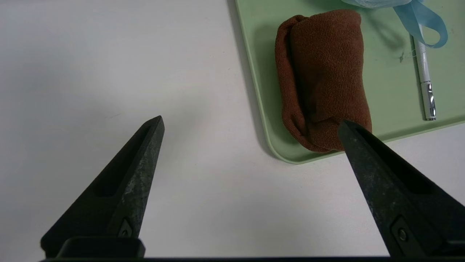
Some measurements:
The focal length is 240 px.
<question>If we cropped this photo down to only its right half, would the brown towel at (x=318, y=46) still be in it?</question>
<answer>yes</answer>
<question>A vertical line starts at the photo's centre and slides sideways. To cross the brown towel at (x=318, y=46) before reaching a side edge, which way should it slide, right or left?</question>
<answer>right</answer>
